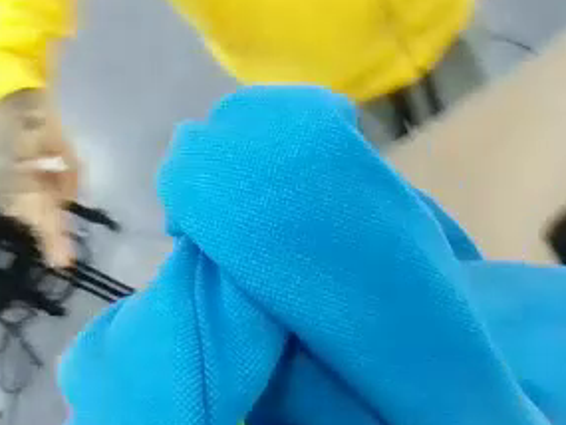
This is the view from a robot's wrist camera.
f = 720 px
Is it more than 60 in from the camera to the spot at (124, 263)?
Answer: yes
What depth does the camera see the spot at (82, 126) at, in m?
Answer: approx. 2.212 m
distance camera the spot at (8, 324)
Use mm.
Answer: approx. 2034 mm
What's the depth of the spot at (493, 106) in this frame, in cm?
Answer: approx. 78.6 cm
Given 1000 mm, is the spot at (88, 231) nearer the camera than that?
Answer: no
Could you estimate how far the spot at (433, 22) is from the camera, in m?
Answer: approx. 0.901 m
